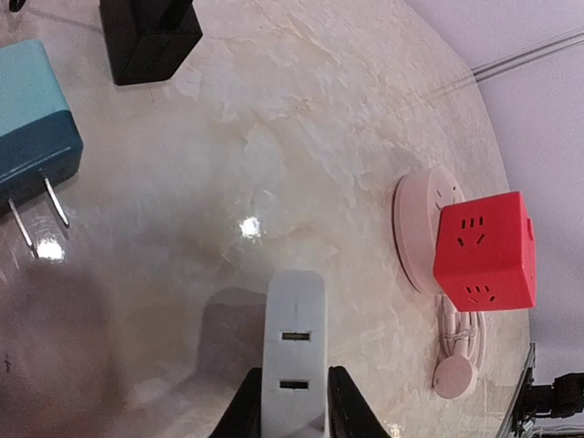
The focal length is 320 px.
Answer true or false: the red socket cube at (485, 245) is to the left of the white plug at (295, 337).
false
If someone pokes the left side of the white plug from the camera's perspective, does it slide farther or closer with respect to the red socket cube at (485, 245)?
closer
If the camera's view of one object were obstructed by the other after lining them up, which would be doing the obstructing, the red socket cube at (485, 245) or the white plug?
the white plug
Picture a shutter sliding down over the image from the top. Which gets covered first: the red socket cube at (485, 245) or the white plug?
the red socket cube
